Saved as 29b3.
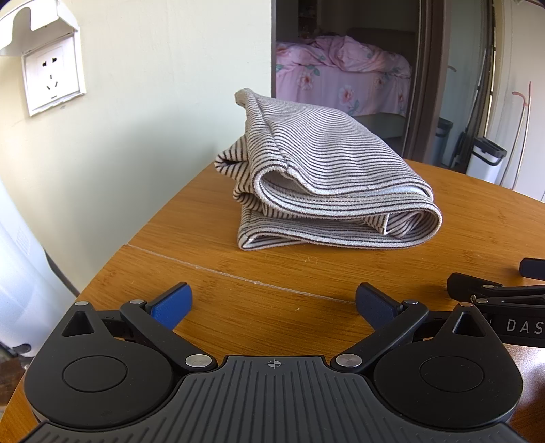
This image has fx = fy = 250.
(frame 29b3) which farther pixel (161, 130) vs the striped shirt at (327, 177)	pixel (161, 130)
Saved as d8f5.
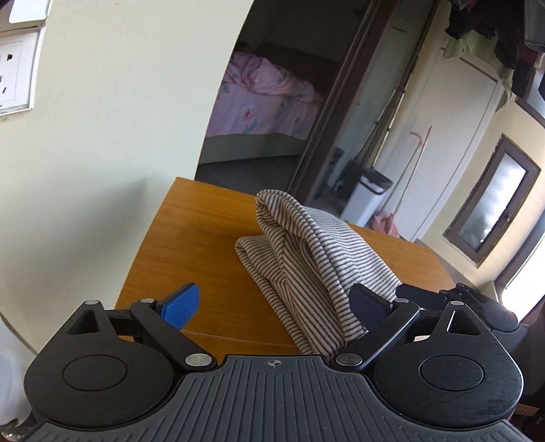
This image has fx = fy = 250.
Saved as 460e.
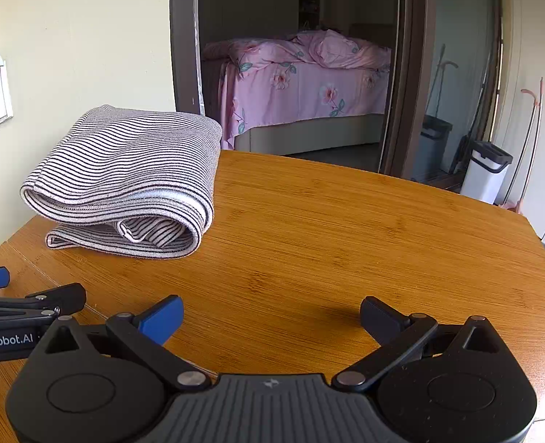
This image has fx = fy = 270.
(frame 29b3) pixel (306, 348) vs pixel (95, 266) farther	pixel (95, 266)
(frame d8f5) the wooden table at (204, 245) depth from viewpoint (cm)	28.4
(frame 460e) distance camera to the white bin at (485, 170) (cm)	94.4
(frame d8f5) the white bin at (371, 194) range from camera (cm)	148.7
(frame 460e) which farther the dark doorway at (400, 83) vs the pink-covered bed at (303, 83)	pink-covered bed
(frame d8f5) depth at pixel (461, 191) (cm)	152.2
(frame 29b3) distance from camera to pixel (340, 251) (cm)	17.7
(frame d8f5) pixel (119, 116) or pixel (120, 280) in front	pixel (119, 116)
